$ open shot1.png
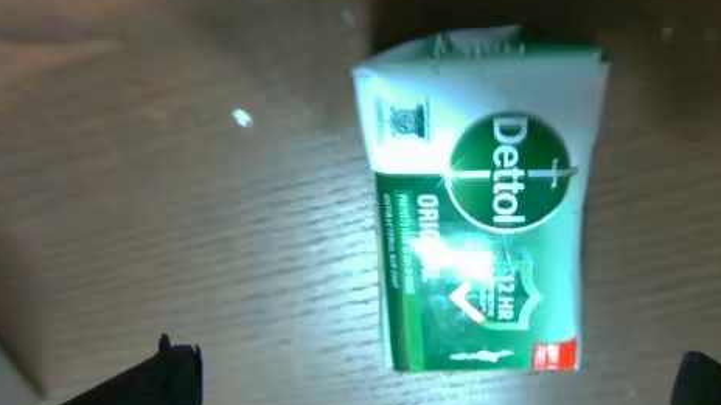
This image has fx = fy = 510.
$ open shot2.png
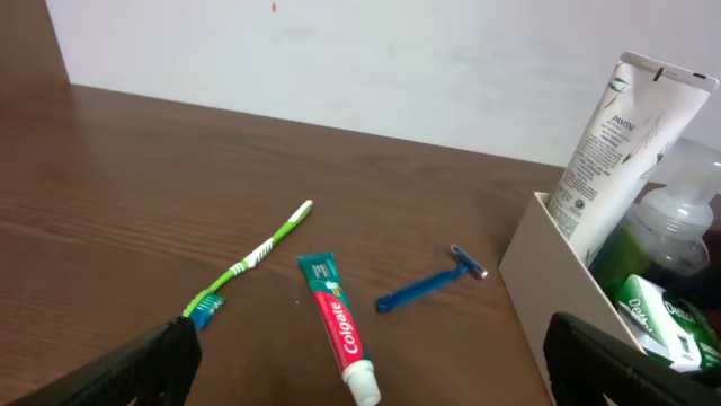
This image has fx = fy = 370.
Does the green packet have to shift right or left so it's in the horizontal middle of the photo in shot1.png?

Left.

